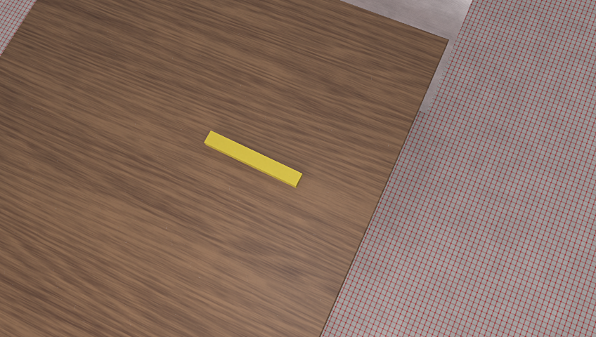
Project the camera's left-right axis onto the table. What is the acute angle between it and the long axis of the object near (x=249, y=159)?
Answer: 27°
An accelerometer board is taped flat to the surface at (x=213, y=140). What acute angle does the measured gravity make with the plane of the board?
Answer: 90°
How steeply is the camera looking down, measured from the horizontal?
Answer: 73°
